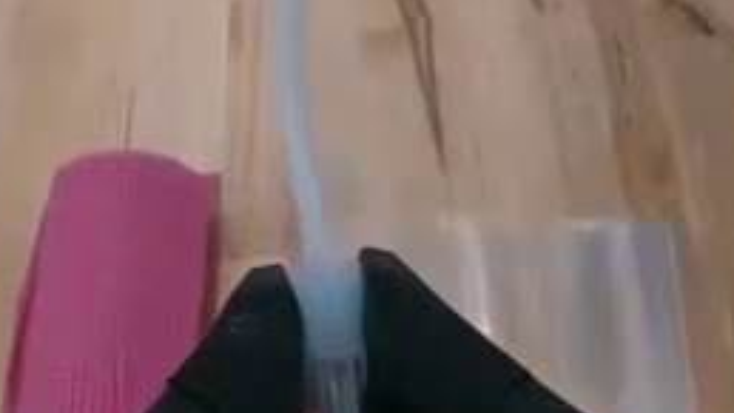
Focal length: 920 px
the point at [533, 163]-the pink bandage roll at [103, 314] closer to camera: The pink bandage roll at [103, 314]
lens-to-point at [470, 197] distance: 278 mm
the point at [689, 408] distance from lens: 243 mm
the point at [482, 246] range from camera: 271 mm
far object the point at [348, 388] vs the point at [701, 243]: The point at [701, 243]
